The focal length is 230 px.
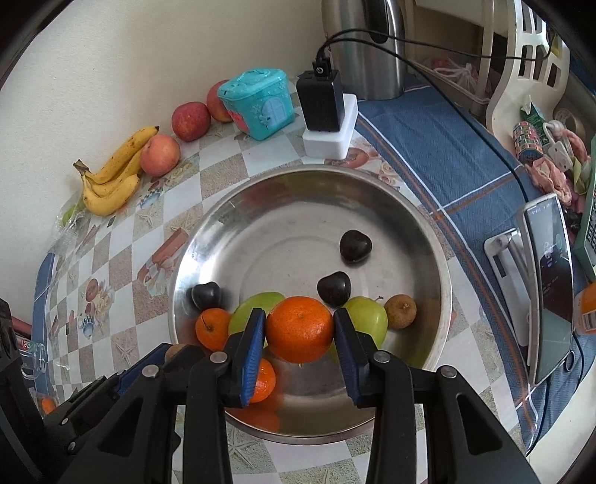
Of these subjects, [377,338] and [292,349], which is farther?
[377,338]

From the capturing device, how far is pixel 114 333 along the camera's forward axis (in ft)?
0.741

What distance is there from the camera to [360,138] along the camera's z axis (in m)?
0.253

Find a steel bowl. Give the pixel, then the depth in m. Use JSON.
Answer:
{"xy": [298, 172], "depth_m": 0.207}

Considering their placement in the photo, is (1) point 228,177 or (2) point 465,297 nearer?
(2) point 465,297

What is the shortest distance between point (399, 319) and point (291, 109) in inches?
11.58

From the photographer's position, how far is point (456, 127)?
23.1 cm

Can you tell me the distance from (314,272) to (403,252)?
0.260ft

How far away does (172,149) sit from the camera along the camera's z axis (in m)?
0.295

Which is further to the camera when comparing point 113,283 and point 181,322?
point 113,283

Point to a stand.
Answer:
[512,285]

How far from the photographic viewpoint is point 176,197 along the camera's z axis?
11.17 inches

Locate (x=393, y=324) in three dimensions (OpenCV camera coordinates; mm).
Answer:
(70, 49, 149)

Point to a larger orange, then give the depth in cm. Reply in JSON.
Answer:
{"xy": [299, 330], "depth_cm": 10.7}

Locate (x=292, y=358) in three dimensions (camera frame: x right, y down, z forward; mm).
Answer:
(-2, 53, 110)

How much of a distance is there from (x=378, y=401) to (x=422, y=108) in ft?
1.235

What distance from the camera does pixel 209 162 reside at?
29.5 cm

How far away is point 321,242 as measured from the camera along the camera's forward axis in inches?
8.22

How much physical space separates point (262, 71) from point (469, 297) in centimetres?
34.4

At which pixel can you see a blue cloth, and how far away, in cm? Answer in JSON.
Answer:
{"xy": [429, 141], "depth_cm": 22.9}

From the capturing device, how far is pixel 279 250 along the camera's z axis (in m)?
0.215
